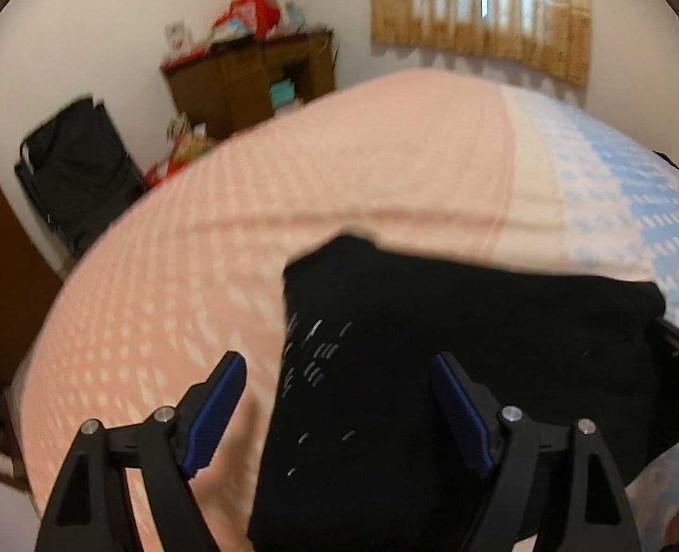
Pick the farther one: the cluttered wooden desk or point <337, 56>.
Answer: Point <337, 56>.
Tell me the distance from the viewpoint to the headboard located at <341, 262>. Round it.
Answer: I don't see the headboard anywhere in the frame.
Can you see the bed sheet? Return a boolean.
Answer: True
